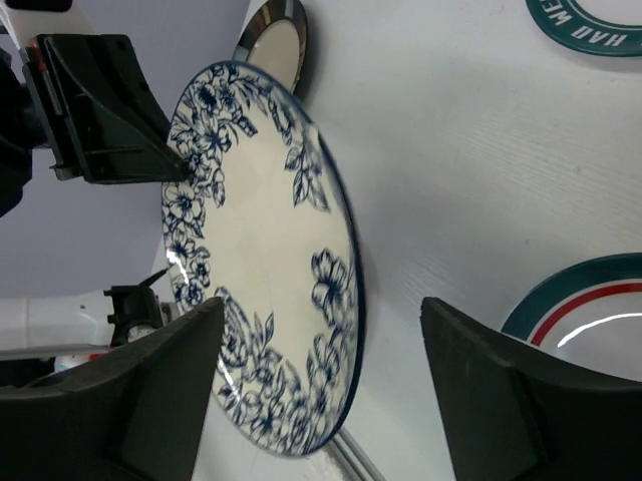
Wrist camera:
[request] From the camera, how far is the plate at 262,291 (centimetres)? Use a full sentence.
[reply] The range from the camera to the plate at 262,291 is 22.5 cm.
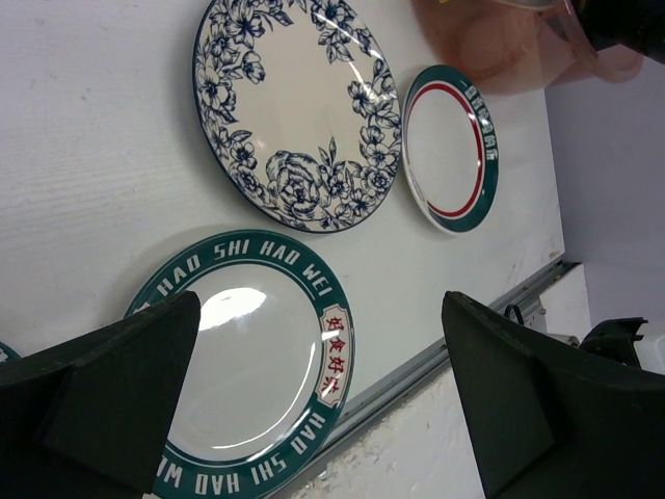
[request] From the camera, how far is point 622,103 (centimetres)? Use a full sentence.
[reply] The range from the camera to point 622,103 is 63.9 cm.
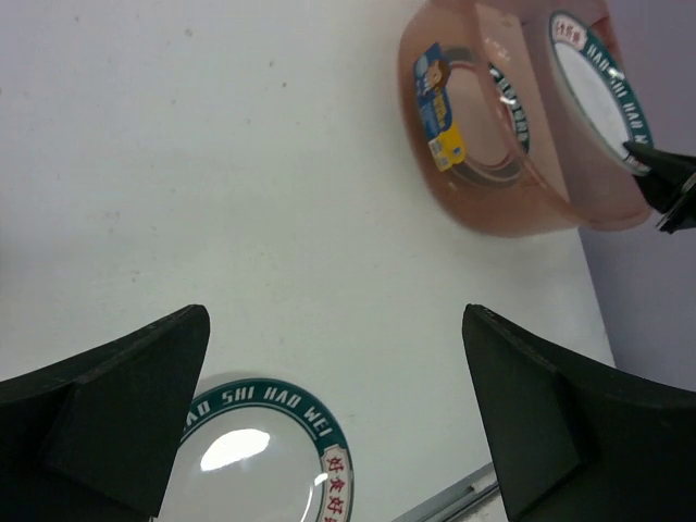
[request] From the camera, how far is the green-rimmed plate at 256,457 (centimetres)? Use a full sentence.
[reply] The range from the camera to the green-rimmed plate at 256,457 is 37.0 cm.
